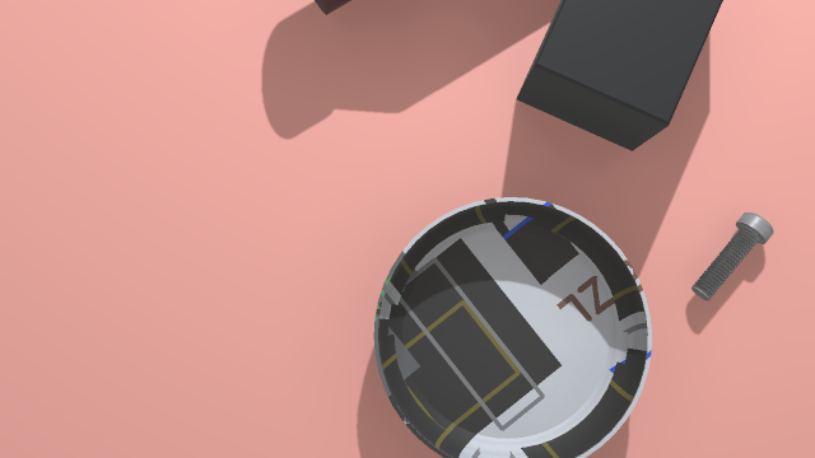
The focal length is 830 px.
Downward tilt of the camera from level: 85 degrees
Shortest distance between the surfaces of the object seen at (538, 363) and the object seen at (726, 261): 2.4 cm
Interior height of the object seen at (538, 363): 1.9 cm
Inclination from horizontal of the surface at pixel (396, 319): 47 degrees
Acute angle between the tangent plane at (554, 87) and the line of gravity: 0 degrees
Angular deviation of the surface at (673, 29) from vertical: 90 degrees
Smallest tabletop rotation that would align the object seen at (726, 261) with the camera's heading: 41 degrees
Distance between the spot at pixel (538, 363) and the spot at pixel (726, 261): 7.6 cm
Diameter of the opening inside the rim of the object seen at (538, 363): 9.1 cm
